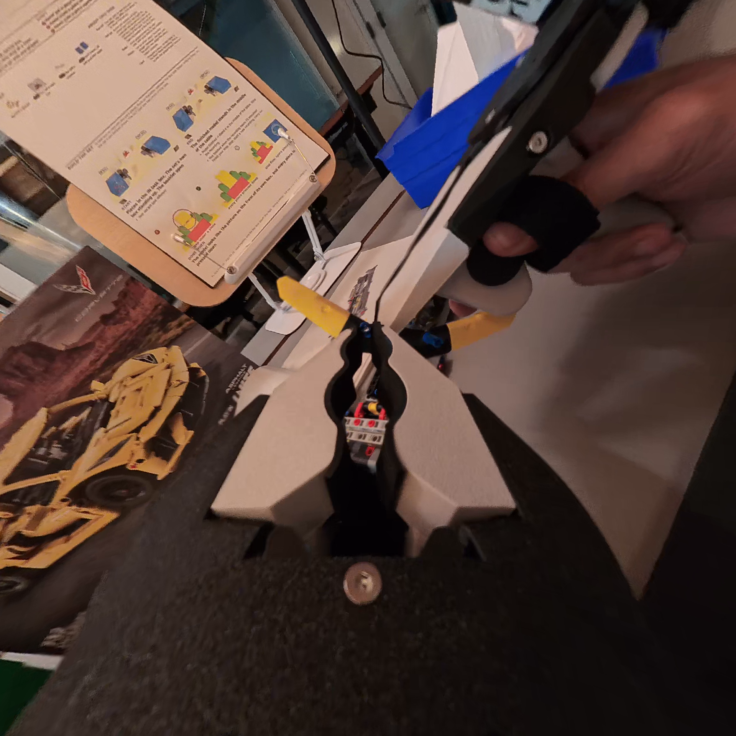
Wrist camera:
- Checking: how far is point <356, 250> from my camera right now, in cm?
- 56.9 centimetres
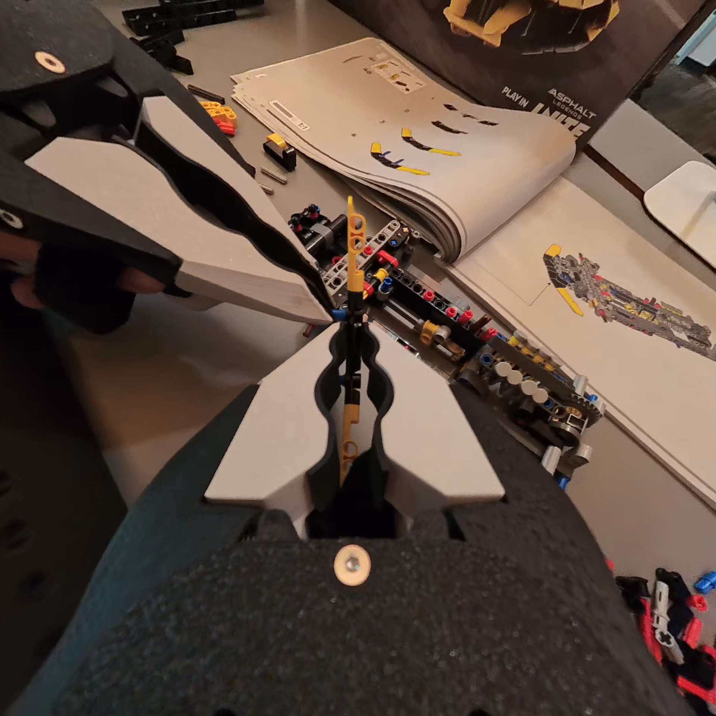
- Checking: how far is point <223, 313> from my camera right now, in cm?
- 18.7 centimetres
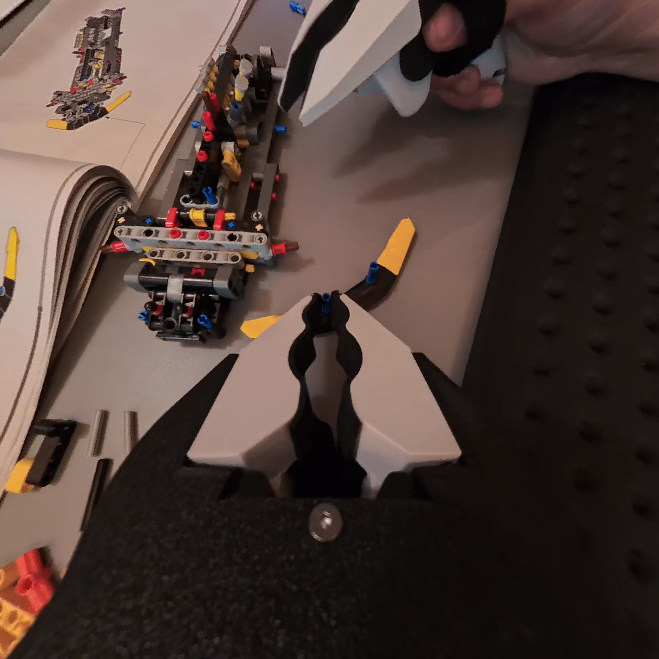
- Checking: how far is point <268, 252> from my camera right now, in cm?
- 16.1 centimetres
